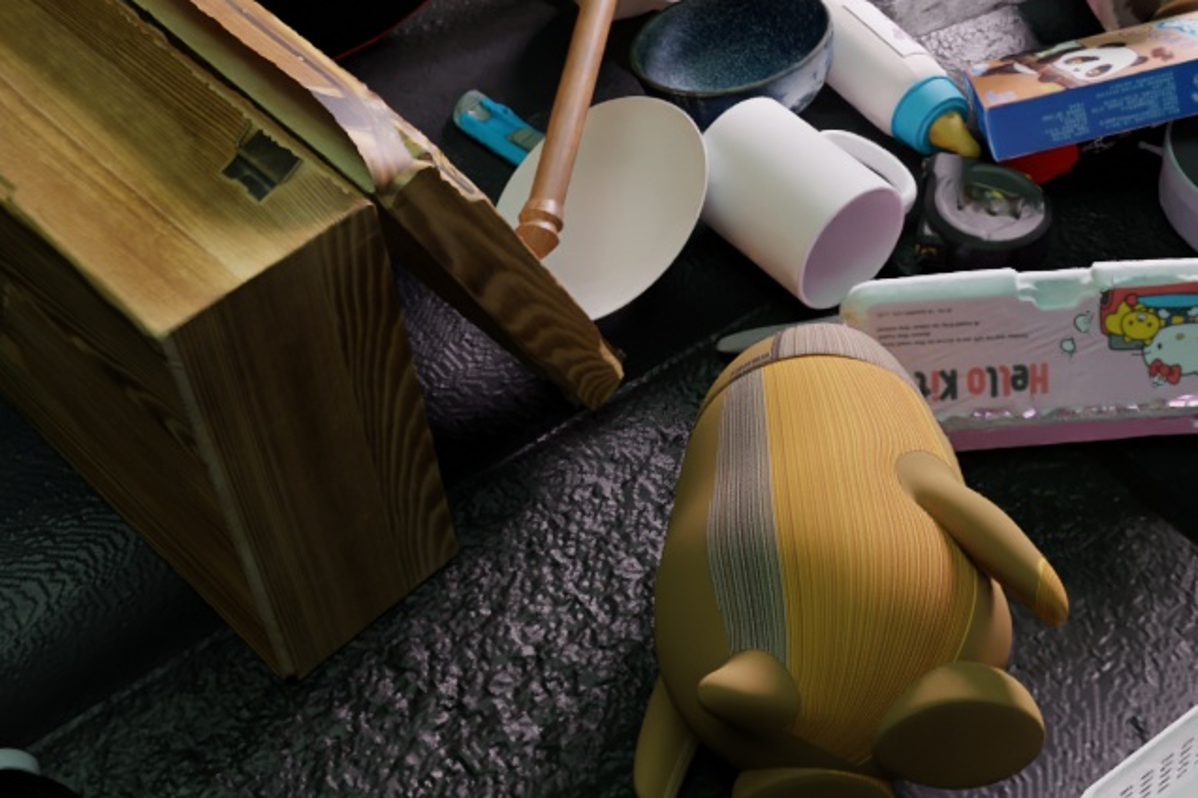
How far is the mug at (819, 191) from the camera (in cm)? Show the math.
Opposite edges: (713, 121), (886, 262)
Actual span ≈ 11.7 cm
Span in pixels = √((886 - 713)² + (262 - 121)²) = 223 px
Focal length ≈ 1730 px
Distance = focal length × actual span / span in pixels = 1730 × 11.7 / 223 = 90.8 cm
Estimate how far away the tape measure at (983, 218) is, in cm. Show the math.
Opposite edges: (917, 212), (1052, 212)
Actual span ≈ 7.1 cm
Span in pixels = 1052 - 917 = 135 px
Distance = focal length × actual span / span in pixels = 1730 × 7.1 / 135 = 91.0 cm
